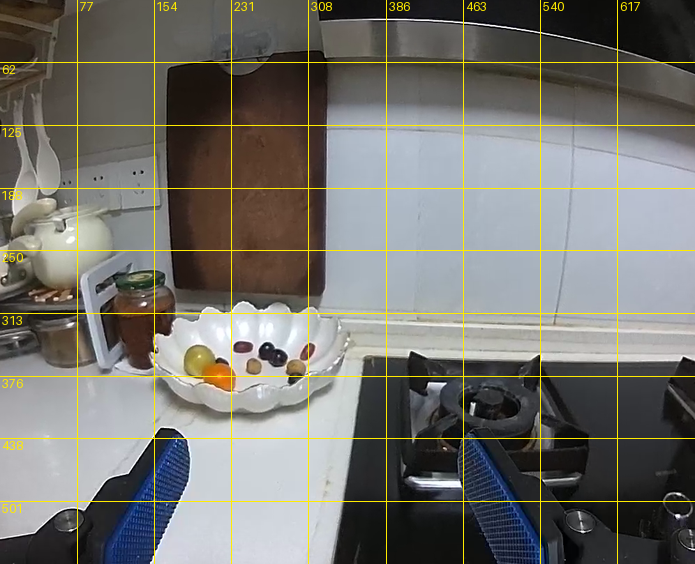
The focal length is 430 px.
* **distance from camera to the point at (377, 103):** 62.9cm
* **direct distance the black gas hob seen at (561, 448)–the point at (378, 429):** 21.9cm
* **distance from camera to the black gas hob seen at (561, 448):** 38.2cm
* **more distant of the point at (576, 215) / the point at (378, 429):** The point at (576, 215)
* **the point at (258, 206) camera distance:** 66.5cm
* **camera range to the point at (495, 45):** 49.3cm
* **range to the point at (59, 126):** 67.5cm
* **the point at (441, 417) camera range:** 46.5cm
